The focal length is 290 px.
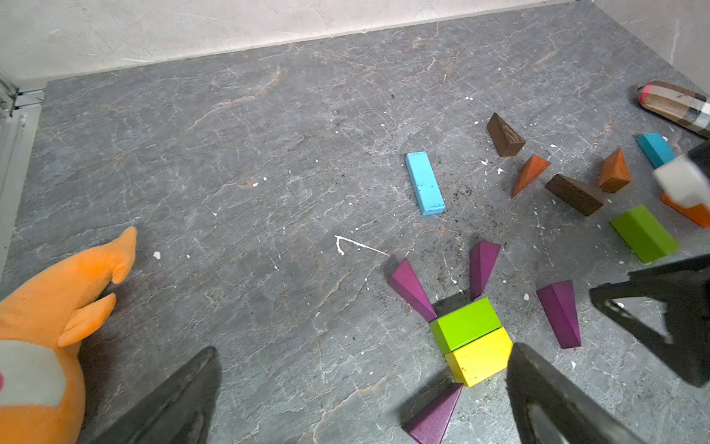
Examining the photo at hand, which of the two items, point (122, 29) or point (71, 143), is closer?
point (71, 143)

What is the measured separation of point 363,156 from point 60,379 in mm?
351

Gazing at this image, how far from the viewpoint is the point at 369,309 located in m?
0.317

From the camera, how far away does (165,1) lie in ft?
1.388

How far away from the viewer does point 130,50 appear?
1.496 ft

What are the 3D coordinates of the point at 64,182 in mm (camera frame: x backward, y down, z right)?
(-366, -48, -360)

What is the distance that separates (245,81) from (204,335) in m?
0.355

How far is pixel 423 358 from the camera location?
300mm

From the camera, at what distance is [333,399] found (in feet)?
0.926

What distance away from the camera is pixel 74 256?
0.940 feet

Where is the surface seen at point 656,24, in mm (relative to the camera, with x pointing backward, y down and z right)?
(-578, -402, 656)

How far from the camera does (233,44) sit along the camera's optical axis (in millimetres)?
493

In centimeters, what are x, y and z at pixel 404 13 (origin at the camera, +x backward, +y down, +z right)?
(-56.0, -40.1, 10.2)

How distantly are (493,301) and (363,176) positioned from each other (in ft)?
0.697

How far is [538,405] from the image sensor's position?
0.080 meters

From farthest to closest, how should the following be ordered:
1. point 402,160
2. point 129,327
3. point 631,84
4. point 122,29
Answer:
point 631,84, point 122,29, point 402,160, point 129,327

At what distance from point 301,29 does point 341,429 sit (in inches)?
22.63

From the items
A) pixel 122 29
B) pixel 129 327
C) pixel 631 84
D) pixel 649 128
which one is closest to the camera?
pixel 129 327

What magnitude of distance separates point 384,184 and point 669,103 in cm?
51.2

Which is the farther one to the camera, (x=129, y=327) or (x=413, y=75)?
(x=413, y=75)

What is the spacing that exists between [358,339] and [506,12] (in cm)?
70.5

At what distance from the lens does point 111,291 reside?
314mm
